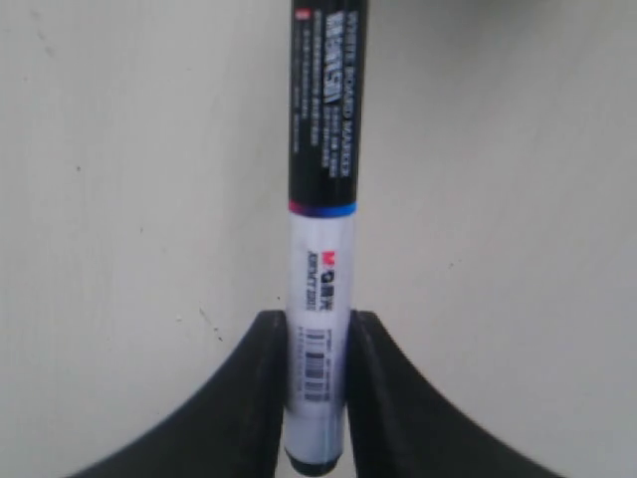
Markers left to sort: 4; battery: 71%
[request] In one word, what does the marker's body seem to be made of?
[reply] Plastic
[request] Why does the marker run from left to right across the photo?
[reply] It doesn't; the marker runs up and down the photo.
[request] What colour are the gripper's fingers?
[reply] Black
[request] how far away is the marker seen at 319,229 from the camera in this shot
Answer in inches.
[reply] 3.8 in
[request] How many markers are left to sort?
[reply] There are 4 markers left to sort.
[request] between point 55,276 and point 626,49 which is further from camera
[reply] point 55,276
